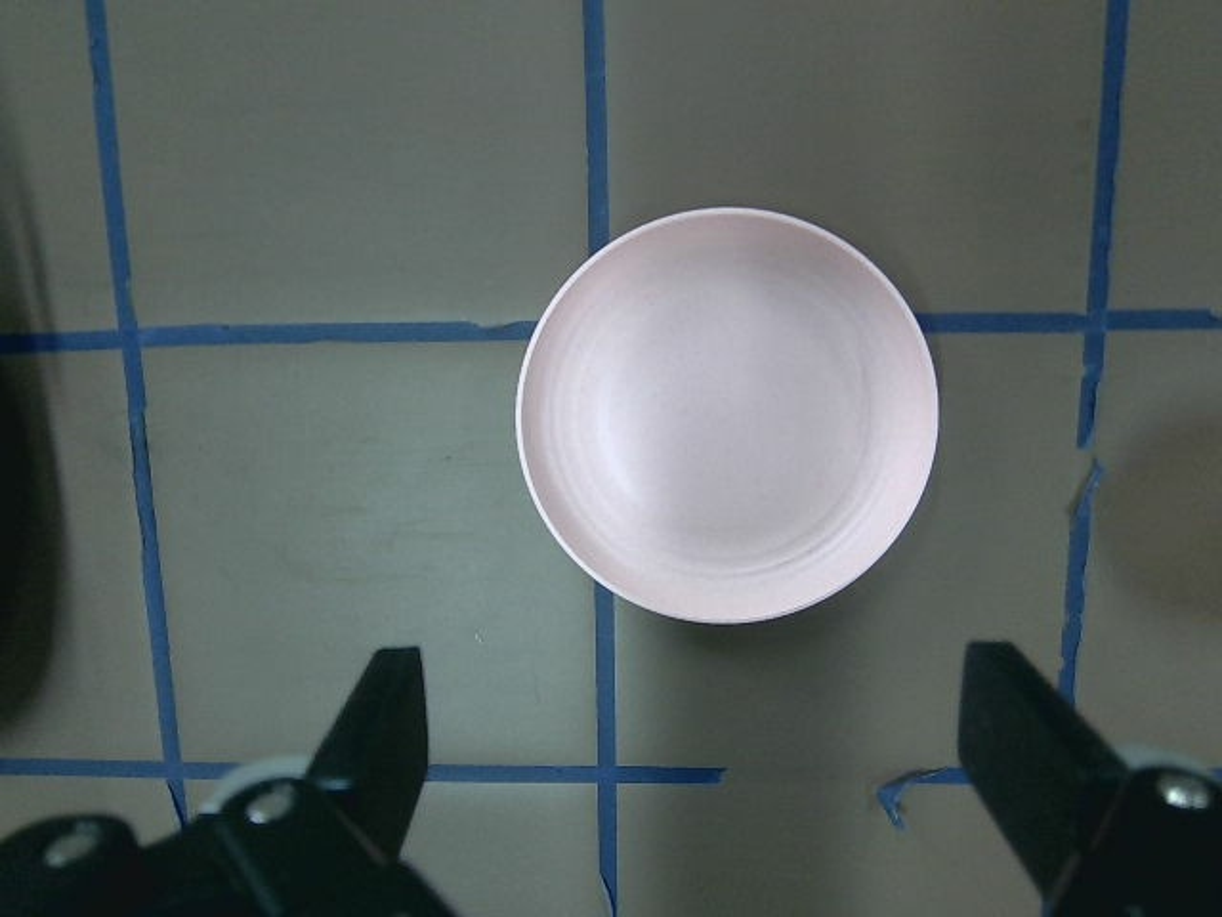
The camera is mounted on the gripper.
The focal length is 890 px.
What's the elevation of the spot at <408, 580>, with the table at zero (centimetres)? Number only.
0.0
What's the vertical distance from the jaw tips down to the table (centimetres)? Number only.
29.6
